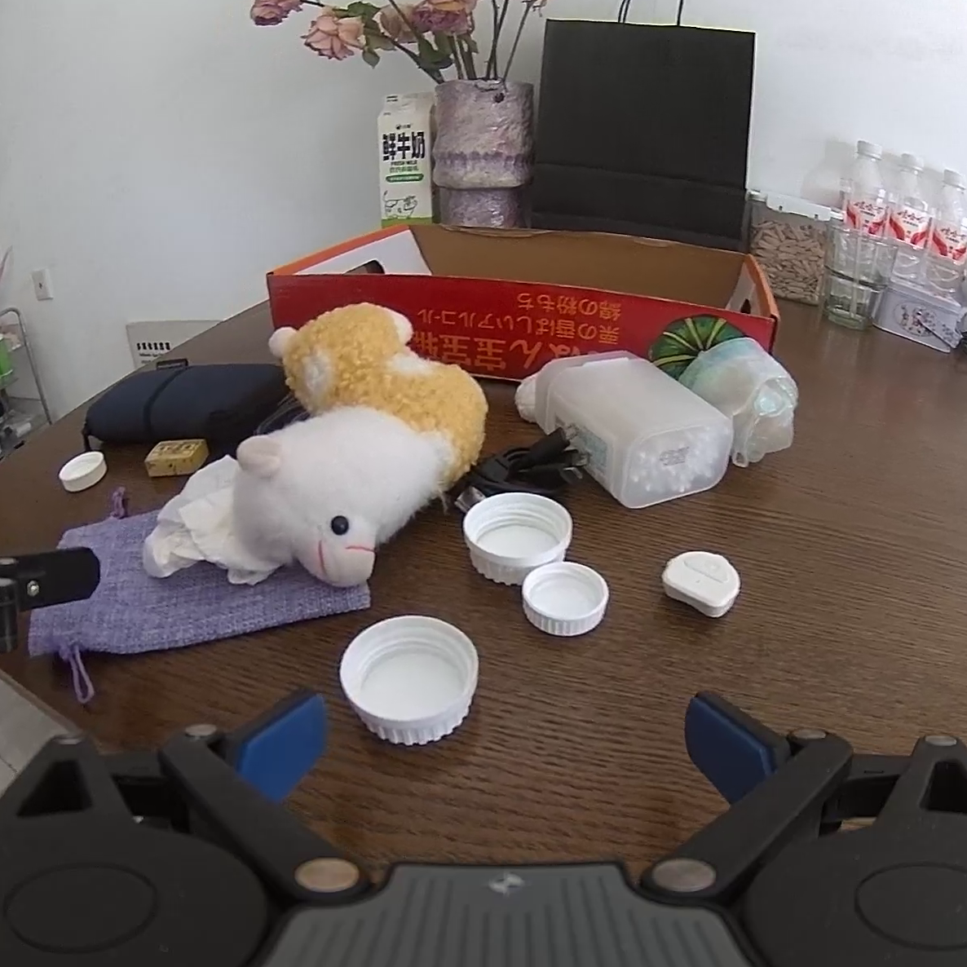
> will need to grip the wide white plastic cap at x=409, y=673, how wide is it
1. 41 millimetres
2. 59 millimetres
1.
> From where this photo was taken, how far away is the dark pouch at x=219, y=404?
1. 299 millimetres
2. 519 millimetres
1.
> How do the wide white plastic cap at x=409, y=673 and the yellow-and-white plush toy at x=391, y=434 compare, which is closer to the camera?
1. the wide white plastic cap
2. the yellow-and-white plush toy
1.
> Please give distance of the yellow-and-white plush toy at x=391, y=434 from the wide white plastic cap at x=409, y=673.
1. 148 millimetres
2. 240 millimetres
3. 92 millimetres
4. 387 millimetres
3.
